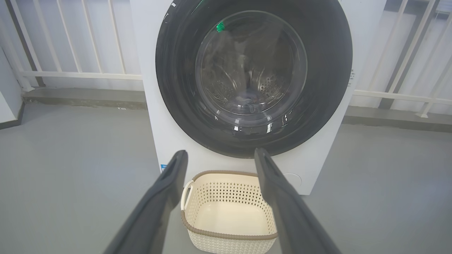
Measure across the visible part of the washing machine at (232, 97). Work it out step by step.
Physical span: about 54.1 cm
Edges: (146, 97), (350, 97)
Span in the image = 350 - 146 = 204 px
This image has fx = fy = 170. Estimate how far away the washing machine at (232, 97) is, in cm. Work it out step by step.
Depth = focal length * physical span / span in the image = 170 * 54.1 / 204 = 45.1 cm
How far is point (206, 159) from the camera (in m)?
0.557
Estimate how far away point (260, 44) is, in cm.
42.6
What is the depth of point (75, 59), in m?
1.071
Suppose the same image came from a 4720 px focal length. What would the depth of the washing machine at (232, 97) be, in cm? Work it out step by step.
Depth = focal length * physical span / span in the image = 4720 * 54.1 / 204 = 1251.7 cm
